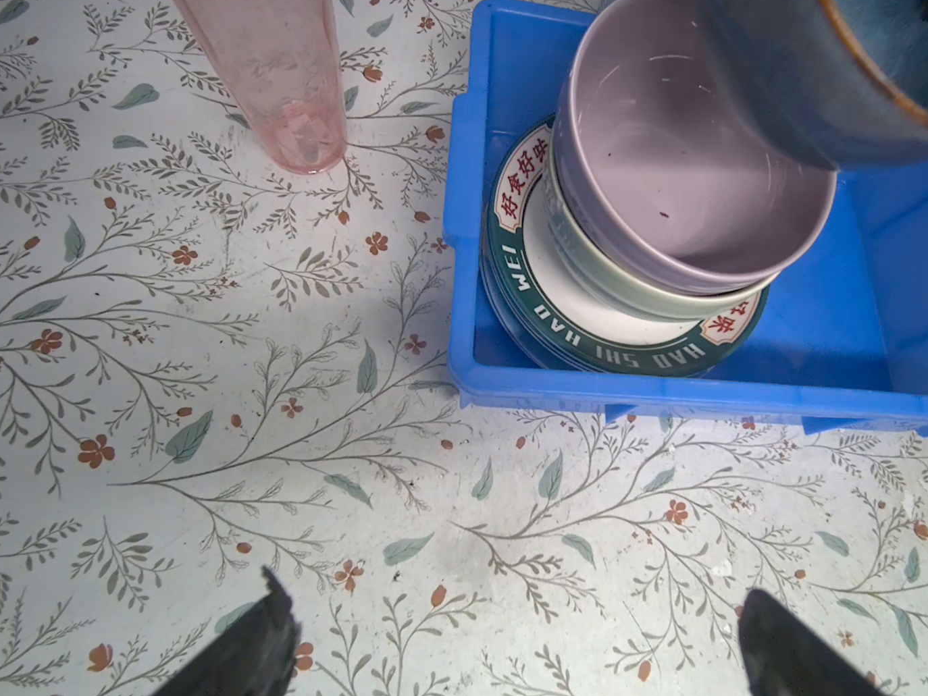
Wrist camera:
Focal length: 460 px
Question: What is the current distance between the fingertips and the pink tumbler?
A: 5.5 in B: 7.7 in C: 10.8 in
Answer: C

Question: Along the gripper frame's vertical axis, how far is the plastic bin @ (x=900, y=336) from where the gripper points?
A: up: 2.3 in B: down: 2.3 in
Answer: B

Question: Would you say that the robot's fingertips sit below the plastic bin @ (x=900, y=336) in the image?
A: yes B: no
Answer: A

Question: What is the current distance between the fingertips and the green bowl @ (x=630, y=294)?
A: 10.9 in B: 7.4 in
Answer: B

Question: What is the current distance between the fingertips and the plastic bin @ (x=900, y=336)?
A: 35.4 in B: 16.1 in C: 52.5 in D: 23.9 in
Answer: B

